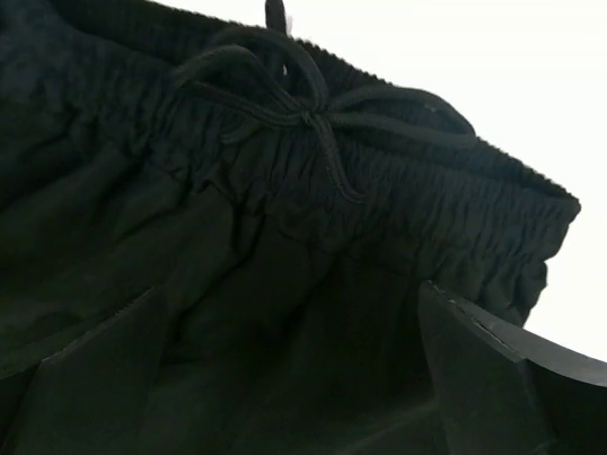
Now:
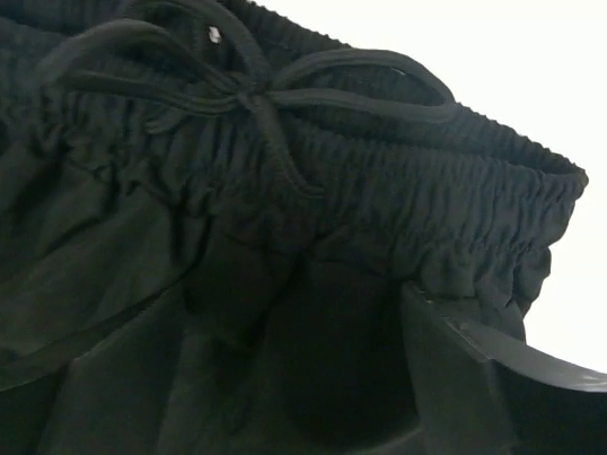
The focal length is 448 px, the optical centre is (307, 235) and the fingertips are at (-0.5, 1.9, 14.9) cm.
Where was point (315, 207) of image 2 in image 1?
[355, 211]
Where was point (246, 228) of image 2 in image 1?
[296, 226]
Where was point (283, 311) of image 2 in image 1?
[324, 299]
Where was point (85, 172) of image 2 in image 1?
[162, 172]
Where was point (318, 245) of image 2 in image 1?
[354, 245]
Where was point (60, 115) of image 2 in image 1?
[149, 124]
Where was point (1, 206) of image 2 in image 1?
[95, 196]
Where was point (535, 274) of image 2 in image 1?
[534, 284]
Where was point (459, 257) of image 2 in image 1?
[474, 263]
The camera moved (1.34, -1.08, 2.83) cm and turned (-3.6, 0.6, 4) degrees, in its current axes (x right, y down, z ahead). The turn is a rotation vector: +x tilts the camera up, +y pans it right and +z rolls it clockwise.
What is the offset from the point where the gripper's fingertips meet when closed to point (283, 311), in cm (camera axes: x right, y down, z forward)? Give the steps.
Same point in image 1: (324, 299)
Lens distortion: small
With the camera's turn undone = (324, 299) rotated by (3.6, -0.6, -4) degrees = (323, 269)
Shift in y = 269 − 311 = -42 px
Pixels from centre = 269 − 235 = 34 px
Depth = (focal length × move down − pixels from centre × move ahead) ÷ shift = (448 × (-1.08) − 34 × 2.83) ÷ (-42) = (-483.84 − 96.22) ÷ (-42) = -580.06 ÷ (-42) = 13.8 cm
Right of the camera = (x − centre x) × depth ÷ focal length = (283 − 307) × 13.8 ÷ 448 = -0.7 cm
Down from the camera = (y − centre y) × depth ÷ focal length = (311 − 235) × 13.8 ÷ 448 = 2.3 cm
From the fingertips = (right, down, depth) − fingertips = (-0.7, 2.3, 13.8) − (-0.5, 1.9, 14.9) = (-0.2, 0.4, -1.1) cm
If I closed now, would that point be between the fingertips? yes
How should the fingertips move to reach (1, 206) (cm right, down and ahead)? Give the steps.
Same point in image 1: (95, 196)
Lens distortion: small
With the camera's turn undone = (95, 196) rotated by (3.6, -0.6, -4) degrees = (85, 182)
Shift in x = 85 − 1 = 84 px
Pixels from centre = 85 − 307 = -222 px
Depth = (focal length × move right − pixels from centre × move ahead) ÷ shift = (448 × 1.34 − (-222) × 2.83) ÷ 84 = (600.32 − (-628.26)) ÷ 84 = 1228.58 ÷ 84 = 14.6 cm
Right of the camera = (x − centre x) × depth ÷ focal length = (1 − 307) × 14.6 ÷ 448 = -10.0 cm
Down from the camera = (y − centre y) × depth ÷ focal length = (206 − 235) × 14.6 ÷ 448 = -0.9 cm
From the fingertips = (right, down, depth) − fingertips = (-10.0, -0.9, 14.6) − (-0.5, 1.9, 14.9) = (-9.5, -2.8, -0.3) cm
If I closed now, would that point be between the fingertips? no
